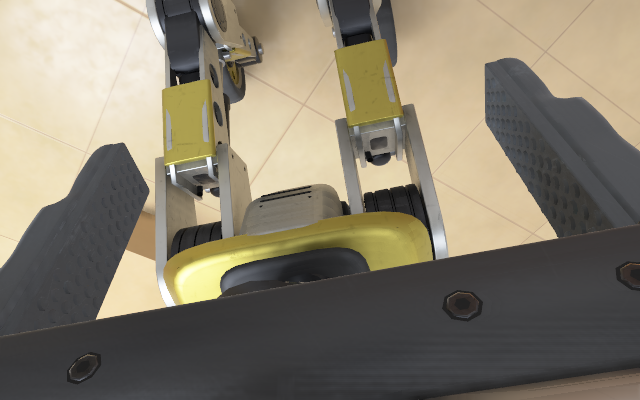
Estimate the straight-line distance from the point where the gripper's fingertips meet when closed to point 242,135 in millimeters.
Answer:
1232

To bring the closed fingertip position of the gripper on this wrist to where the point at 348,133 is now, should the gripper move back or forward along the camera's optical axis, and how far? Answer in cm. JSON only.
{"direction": "forward", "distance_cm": 43.9}

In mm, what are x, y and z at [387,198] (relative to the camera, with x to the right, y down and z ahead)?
(78, -2, 560)

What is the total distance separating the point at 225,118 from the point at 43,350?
0.660m

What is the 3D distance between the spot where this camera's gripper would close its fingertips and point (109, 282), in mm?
71

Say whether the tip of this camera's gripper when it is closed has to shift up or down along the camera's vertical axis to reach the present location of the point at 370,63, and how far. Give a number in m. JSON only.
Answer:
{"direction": "up", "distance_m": 0.151}

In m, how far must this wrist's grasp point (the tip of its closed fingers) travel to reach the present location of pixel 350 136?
0.446

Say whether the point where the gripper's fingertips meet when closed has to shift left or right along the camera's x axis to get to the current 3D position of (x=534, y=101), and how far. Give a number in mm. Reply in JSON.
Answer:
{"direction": "right", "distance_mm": 56}

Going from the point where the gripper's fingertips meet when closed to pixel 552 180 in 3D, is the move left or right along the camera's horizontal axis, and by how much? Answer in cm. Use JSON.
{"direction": "right", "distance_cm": 5.4}

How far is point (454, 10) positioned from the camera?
1.165 meters

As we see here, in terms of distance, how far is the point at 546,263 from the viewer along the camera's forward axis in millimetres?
62

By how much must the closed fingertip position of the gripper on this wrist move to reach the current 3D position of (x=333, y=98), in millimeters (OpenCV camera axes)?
(41, -251, 1144)

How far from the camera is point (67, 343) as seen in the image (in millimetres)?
69

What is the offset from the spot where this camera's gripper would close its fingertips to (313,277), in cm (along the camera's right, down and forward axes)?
(-0.2, 10.1, 34.3)

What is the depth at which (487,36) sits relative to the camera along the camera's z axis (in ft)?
3.958

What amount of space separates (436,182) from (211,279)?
1085 mm

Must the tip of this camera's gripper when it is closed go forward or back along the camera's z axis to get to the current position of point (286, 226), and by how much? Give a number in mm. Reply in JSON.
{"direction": "forward", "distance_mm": 347}

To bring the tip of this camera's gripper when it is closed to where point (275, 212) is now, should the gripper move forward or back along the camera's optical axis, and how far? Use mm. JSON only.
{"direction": "forward", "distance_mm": 378}

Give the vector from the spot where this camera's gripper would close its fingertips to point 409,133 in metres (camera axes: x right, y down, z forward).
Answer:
(0.112, -0.058, 0.424)

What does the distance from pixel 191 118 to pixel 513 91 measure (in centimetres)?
55.3
